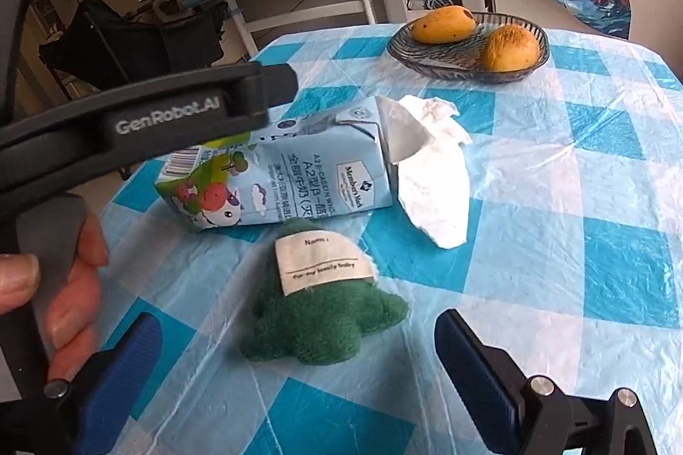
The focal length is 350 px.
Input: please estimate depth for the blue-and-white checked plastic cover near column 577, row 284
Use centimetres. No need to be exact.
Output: roughly 11 cm
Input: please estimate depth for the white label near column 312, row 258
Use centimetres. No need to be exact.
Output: roughly 13 cm
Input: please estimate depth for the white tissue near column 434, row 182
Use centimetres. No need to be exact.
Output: roughly 16 cm
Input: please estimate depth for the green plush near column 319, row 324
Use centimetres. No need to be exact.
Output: roughly 11 cm
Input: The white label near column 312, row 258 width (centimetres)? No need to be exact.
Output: roughly 3 cm
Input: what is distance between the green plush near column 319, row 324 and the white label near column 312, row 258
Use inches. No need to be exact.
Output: roughly 1 in
